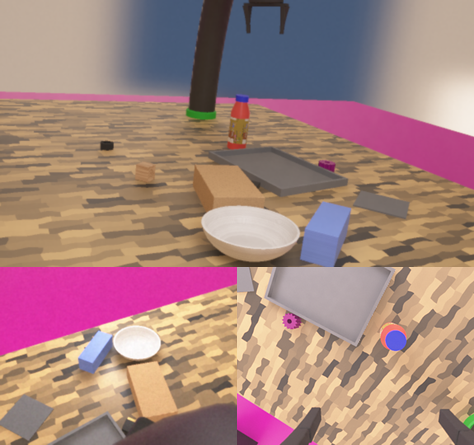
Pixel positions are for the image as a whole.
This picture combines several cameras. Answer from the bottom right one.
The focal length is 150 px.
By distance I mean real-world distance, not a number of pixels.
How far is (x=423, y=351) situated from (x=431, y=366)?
4.1 centimetres

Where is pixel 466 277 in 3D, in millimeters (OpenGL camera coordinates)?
(220, 154, -288)

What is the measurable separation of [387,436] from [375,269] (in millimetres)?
410

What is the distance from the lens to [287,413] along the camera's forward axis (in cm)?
43.3

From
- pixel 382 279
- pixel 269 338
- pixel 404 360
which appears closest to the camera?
pixel 382 279

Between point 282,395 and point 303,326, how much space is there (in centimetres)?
20.0

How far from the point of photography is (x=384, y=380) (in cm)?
36.7

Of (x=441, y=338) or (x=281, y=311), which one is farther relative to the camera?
(x=281, y=311)

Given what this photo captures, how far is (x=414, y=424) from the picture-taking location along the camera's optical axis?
1.264 ft

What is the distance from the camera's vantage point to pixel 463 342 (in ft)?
1.05

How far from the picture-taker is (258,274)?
34.7 centimetres

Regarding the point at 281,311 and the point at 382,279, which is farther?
the point at 281,311

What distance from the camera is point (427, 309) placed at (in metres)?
0.31

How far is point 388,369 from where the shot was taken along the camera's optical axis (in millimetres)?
359

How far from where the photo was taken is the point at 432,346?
0.33 metres

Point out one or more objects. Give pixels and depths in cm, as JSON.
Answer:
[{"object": "tray", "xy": [330, 296], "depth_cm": 33.3}, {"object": "gear", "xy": [294, 320], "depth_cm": 33.8}, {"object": "bottle", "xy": [393, 337], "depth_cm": 21.9}]

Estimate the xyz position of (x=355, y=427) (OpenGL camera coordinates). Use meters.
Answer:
(0.001, -0.194, -0.413)

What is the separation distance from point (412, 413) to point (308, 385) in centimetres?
27.6
